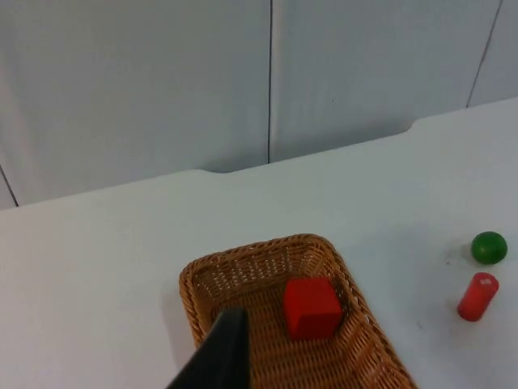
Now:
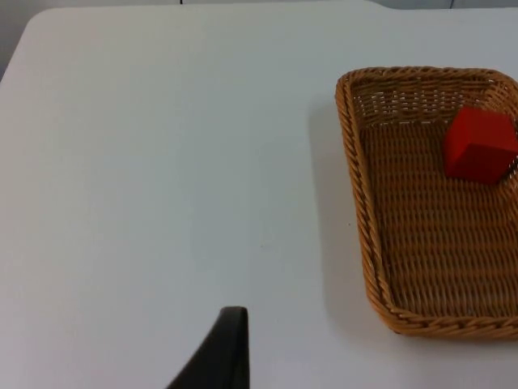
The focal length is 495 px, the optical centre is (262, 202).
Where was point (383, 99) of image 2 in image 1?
[224, 278]
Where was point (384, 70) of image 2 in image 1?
[219, 255]
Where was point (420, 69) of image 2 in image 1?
[249, 246]
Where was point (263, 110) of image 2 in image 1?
[117, 307]
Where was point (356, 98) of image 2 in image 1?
[200, 284]
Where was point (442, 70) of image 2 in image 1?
[267, 243]
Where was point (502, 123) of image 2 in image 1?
[323, 288]
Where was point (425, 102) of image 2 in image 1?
[260, 271]
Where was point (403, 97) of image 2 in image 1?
[241, 272]
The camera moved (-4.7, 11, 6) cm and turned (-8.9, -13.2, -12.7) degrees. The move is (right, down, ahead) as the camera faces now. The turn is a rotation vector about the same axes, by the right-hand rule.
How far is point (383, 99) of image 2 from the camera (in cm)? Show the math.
In image 1: (224, 278)
Lens distortion: small
With the camera's turn undone = (224, 278) rotated by (8.9, 13.2, 12.7) degrees = (331, 204)
Shift in y = 204 − 99 = 105 px
Pixels from centre = 204 − 202 = 2 px
Depth = (focal length × move down − pixels from centre × move ahead) / shift = (495 × 11 − 2 × 6) / 105 = (5445 − 12) / 105 = 5433 / 105 = 51.7 cm
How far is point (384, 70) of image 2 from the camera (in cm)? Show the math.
In image 1: (219, 255)
Lens distortion: small
With the camera's turn undone = (219, 255) rotated by (8.9, 13.2, 12.7) degrees = (331, 180)
Shift in y = 180 − 70 = 110 px
Pixels from centre = 180 − 202 = -22 px
Depth = (focal length × move down − pixels from centre × move ahead) / shift = (495 × 11 − (-22) × 6) / 110 = (5445 − (-132)) / 110 = 5577 / 110 = 50.7 cm
